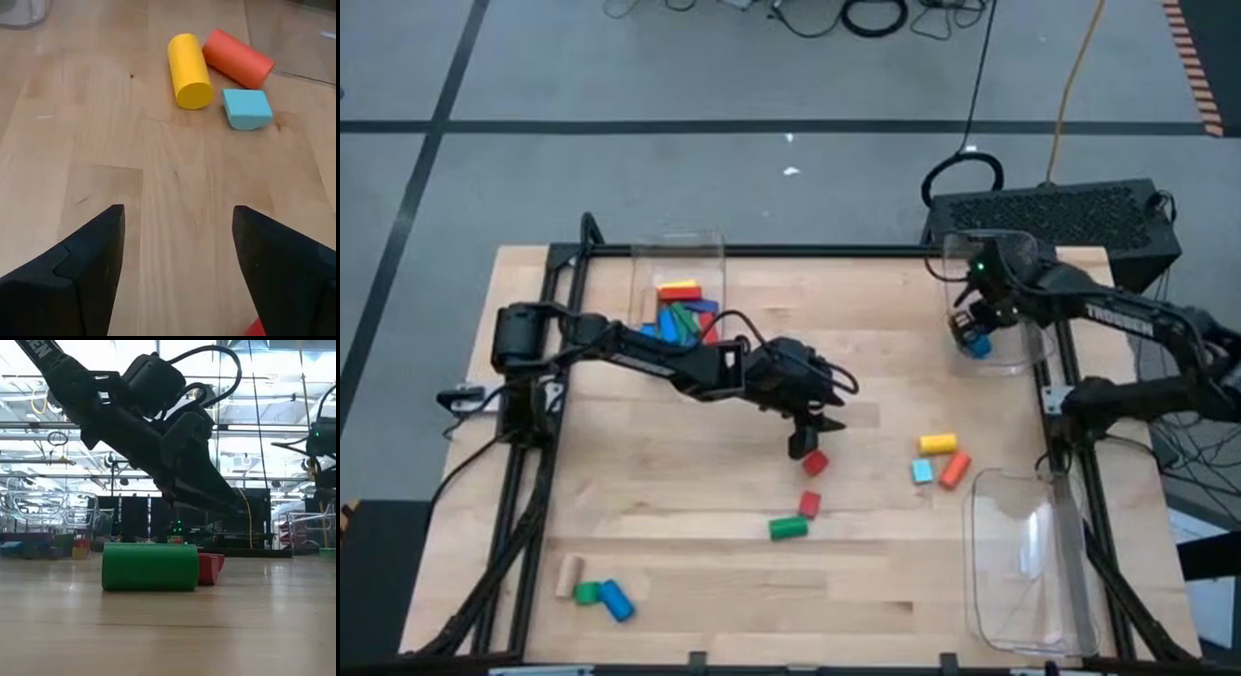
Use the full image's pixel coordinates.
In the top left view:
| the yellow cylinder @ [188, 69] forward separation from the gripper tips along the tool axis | 149 mm. |
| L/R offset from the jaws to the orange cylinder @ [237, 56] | Right by 62 mm. |
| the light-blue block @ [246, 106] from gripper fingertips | 155 mm. |
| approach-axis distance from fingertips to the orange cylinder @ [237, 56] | 178 mm. |
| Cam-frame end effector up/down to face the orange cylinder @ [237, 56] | Up. |
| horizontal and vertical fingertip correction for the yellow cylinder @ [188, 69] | Right by 18 mm, then up by 49 mm. |
